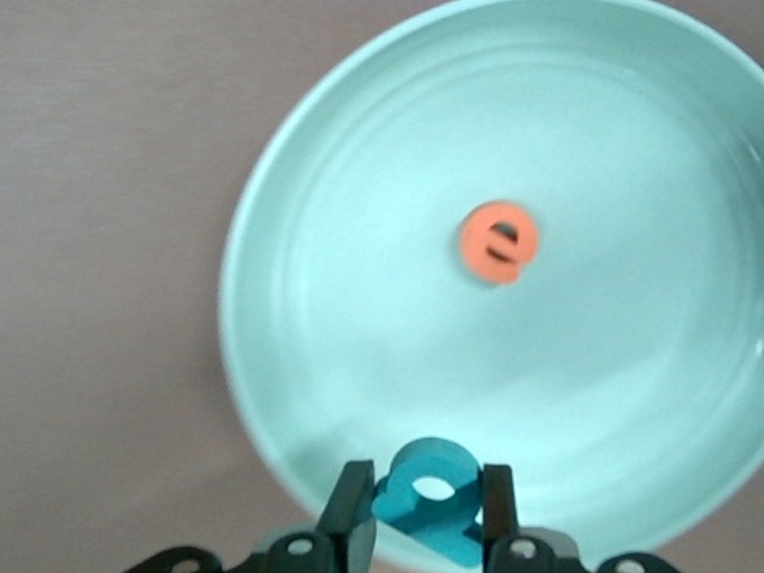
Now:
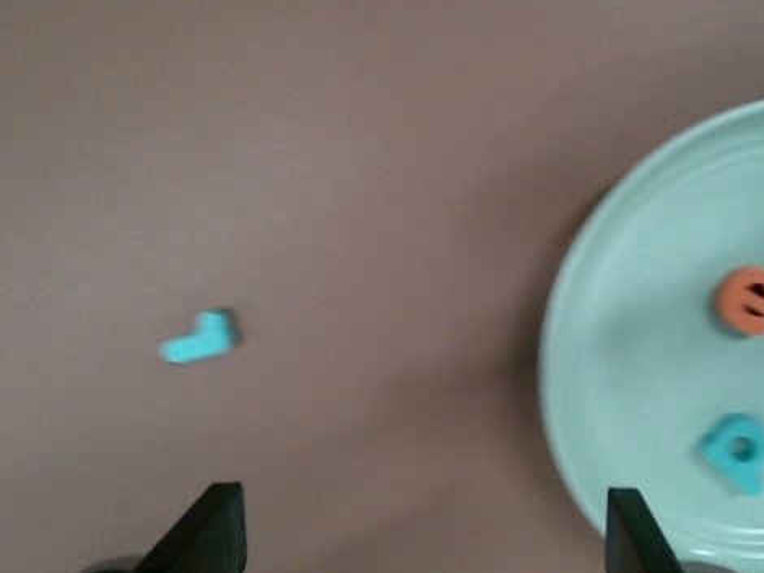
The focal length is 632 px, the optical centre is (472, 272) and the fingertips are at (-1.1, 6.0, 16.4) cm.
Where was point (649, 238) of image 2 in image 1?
[356, 185]
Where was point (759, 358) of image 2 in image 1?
[513, 310]
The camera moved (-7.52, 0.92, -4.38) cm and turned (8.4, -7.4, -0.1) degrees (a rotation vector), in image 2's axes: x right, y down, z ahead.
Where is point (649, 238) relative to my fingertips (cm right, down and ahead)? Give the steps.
In image 1: (356, 185)
Lens distortion: small
Corrected for the turn = (356, 185) rotated by (-8.4, 7.4, 0.1) degrees = (440, 279)
Shift in x = 440 - 649 = -209 px
Pixels from centre = 440 - 472 = -32 px
Depth = (focal length · move right - pixels from centre · move ahead) / shift = (632 · (-7.52) - (-32) · (-4.38)) / (-209) = (-4752.64 - 140.16) / (-209) = -4892.8 / (-209) = 23.4 cm
Right of the camera = (x - centre x) · depth / focal length = (649 - 472) · 23.4 / 632 = 6.6 cm
Down from the camera = (y - centre y) · depth / focal length = (238 - 272) · 23.4 / 632 = -1.3 cm
Offset = (right, down, depth) - fingertips = (6.6, -1.3, 23.4) - (-1.1, 6.0, 16.4) = (7.7, -7.3, 7.0) cm
Between the fingers? no
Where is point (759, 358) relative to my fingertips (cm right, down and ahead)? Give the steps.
In image 1: (513, 310)
Lens distortion: small
Corrected for the turn = (513, 310) rotated by (-8.4, 7.4, 0.1) degrees = (598, 406)
Shift in x = 598 - 759 = -161 px
Pixels from centre = 598 - 472 = 126 px
Depth = (focal length · move right - pixels from centre · move ahead) / shift = (632 · (-7.52) - 126 · (-4.38)) / (-161) = (-4752.64 - (-551.88)) / (-161) = -4200.76 / (-161) = 26.1 cm
Right of the camera ≈ 12.0 cm
Down from the camera ≈ 3.6 cm
Offset = (right, down, depth) - fingertips = (12.0, 3.6, 26.1) - (-1.1, 6.0, 16.4) = (13.1, -2.4, 9.7) cm
Between the fingers? no
